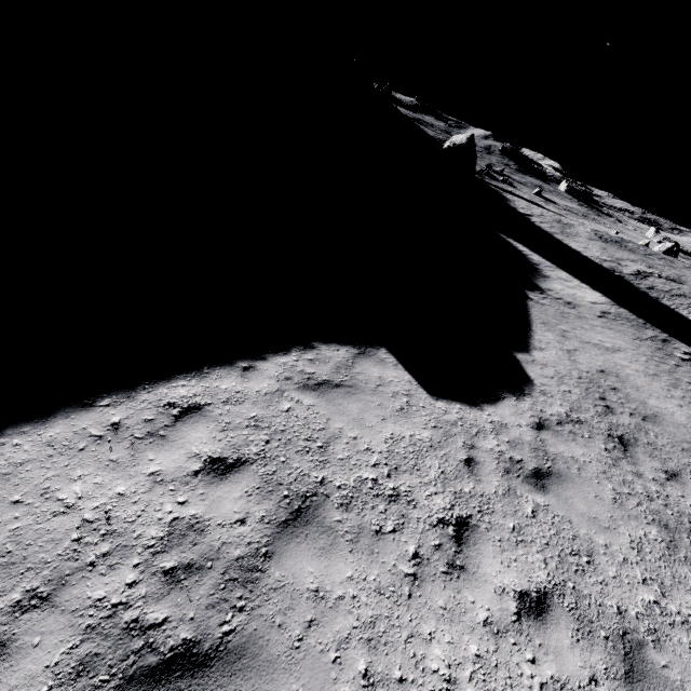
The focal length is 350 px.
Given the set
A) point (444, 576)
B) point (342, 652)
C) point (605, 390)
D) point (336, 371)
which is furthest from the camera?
point (605, 390)

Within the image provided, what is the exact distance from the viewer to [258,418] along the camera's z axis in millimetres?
5238

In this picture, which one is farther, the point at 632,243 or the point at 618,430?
the point at 632,243

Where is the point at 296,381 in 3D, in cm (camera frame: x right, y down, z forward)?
(-88, 65, 620)

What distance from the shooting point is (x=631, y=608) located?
177 inches

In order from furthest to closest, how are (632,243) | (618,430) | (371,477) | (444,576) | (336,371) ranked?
(632,243)
(618,430)
(336,371)
(371,477)
(444,576)

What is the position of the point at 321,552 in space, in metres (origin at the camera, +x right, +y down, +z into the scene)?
(-0.27, 2.34, 3.91)

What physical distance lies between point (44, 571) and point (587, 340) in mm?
15474

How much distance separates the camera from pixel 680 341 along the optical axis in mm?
15367

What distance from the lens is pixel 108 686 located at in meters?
2.66

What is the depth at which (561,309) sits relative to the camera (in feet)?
49.3

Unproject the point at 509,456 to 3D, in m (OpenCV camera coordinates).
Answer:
(2.97, 2.01, 6.28)

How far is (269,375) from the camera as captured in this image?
612 cm

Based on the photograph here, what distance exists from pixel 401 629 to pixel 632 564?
13.2 ft

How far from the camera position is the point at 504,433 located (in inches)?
268

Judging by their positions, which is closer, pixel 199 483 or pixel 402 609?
pixel 402 609

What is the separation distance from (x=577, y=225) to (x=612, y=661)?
3373 cm

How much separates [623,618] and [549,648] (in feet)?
4.58

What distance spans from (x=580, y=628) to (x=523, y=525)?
1.24 m

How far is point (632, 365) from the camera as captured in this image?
12180 millimetres

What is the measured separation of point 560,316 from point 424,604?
13706 millimetres

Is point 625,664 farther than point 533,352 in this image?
No

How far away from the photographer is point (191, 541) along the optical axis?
11.9 feet
